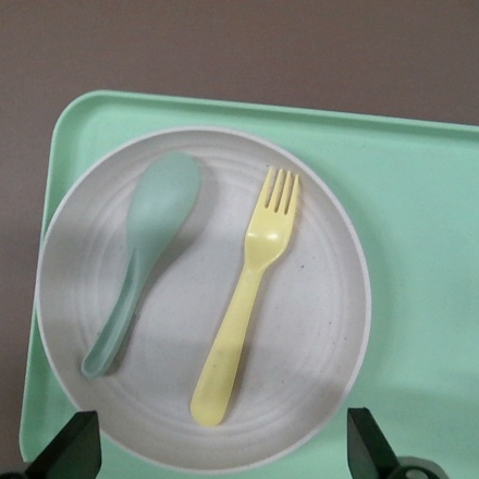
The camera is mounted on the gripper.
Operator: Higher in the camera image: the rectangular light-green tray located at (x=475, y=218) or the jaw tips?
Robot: the rectangular light-green tray located at (x=475, y=218)
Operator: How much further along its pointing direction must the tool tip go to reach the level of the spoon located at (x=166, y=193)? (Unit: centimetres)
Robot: about 8.1 centimetres
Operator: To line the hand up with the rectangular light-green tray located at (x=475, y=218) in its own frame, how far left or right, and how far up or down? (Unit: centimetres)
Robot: 13.5 centimetres to the right, 7.6 centimetres up
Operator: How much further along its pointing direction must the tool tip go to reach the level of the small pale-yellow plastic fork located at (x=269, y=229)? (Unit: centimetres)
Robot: about 8.4 centimetres
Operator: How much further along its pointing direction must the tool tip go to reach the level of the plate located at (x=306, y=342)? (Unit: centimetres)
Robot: about 8.4 centimetres
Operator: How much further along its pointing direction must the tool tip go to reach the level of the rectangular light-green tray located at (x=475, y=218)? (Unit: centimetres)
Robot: about 7.5 centimetres
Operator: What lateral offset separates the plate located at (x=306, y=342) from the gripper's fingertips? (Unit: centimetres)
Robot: 4.3 centimetres to the right
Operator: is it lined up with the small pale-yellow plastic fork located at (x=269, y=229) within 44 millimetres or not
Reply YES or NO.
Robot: NO
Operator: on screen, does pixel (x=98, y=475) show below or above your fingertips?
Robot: below
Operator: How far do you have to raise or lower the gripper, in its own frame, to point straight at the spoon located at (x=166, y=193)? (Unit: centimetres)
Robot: 9.0 centimetres up
